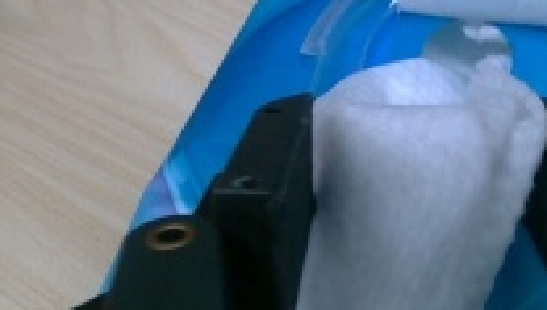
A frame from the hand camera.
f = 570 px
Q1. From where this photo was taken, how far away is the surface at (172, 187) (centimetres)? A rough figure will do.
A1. About 11 centimetres from the camera.

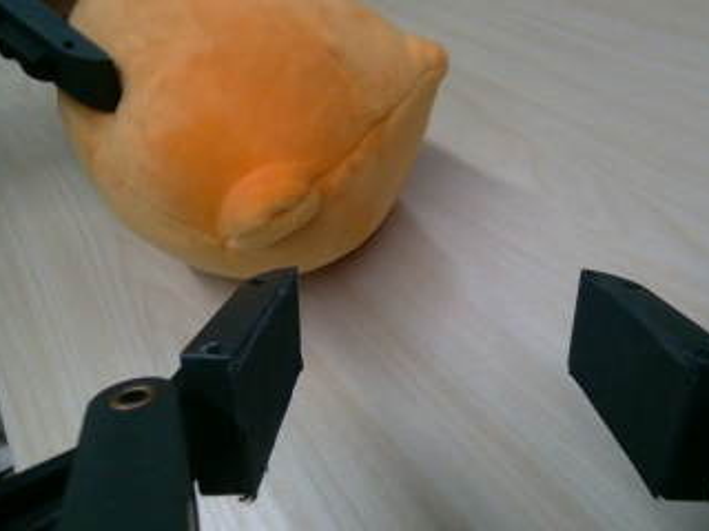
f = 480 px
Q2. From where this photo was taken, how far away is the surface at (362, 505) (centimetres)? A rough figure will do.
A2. About 15 centimetres from the camera.

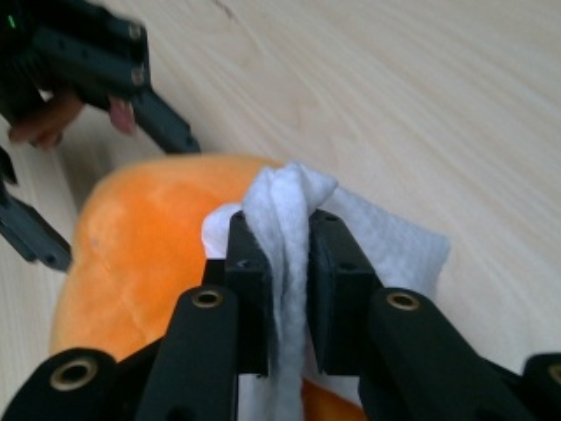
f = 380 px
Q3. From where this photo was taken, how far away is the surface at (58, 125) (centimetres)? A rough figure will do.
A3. About 20 centimetres from the camera.

